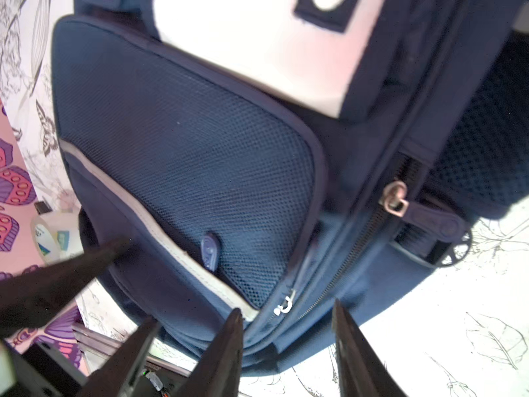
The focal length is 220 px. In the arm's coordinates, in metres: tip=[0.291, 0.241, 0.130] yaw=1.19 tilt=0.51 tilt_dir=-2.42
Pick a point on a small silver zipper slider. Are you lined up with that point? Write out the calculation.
Small silver zipper slider: pixel (284, 305)
Spot straight below the gripper: (302, 290)
Offset right in the image ≈ -0.010 m
Offset up in the image ≈ -0.012 m
Image right, in the arm's axes = (cos(yaw), sin(yaw)) = (cos(1.19), sin(1.19)) = (0.372, 0.928)
Image up, in the arm's axes = (-sin(yaw), cos(yaw)) = (-0.928, 0.372)
Move = offset right × image right + offset up × image up = -0.010 × (0.372, 0.928) + (-0.012) × (-0.928, 0.372) = (0.007, -0.014) m
Target = tip + move = (0.291, 0.241) + (0.007, -0.014) = (0.298, 0.227) m
Length of the move = √(0.007² + (-0.014)²) = 0.016 m
Lined up (within 0.02 m)? 0.016 < 0.02, so yes
